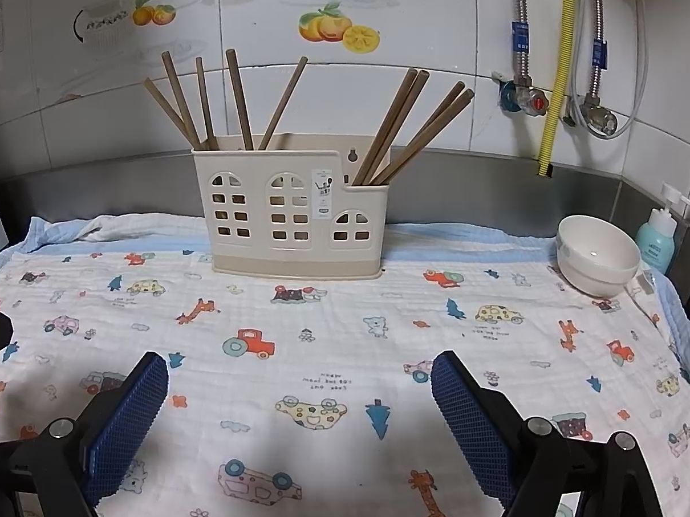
Query: If the white bowl located at column 590, row 239 were shoved to the right across the picture, would it head toward the edge or the middle?
Result: the edge
Query: Would the white bowl located at column 590, row 239 be on the right or left hand side of a person looking over the camera's shoulder?
Result: right
